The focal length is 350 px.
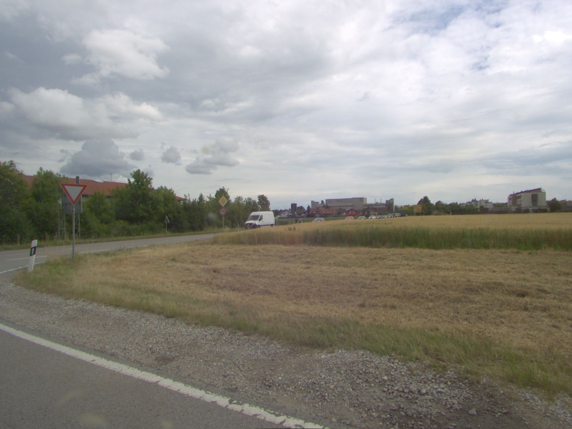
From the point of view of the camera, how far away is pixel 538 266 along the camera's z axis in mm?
10588

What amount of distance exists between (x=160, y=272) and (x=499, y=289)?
8960mm

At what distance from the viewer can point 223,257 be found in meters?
14.1

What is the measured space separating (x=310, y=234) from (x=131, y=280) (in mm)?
12009

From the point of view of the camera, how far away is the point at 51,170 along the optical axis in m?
40.8

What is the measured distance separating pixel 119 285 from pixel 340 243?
39.5 feet

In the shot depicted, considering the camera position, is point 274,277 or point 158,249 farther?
point 158,249

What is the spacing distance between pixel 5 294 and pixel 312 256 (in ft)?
30.5

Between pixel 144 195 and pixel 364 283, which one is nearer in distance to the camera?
pixel 364 283

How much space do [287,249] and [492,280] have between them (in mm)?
9685

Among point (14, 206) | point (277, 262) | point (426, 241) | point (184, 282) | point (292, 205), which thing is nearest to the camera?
point (184, 282)

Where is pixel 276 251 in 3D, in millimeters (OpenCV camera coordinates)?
(-415, 1647, 16341)

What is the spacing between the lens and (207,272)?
35.3 feet

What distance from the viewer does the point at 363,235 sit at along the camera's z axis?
1828 cm

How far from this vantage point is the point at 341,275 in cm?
973

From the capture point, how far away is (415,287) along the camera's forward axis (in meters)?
7.83

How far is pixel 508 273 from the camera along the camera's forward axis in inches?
386

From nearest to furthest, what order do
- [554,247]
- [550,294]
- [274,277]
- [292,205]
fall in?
[550,294], [274,277], [554,247], [292,205]

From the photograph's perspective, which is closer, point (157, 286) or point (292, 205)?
point (157, 286)

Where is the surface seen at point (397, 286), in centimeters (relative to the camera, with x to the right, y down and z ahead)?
(257, 160, 806)

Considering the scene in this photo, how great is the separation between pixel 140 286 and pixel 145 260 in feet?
17.4

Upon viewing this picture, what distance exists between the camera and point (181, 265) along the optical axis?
12.0 metres

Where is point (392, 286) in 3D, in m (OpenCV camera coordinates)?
(2.46, 1.59, 8.06)
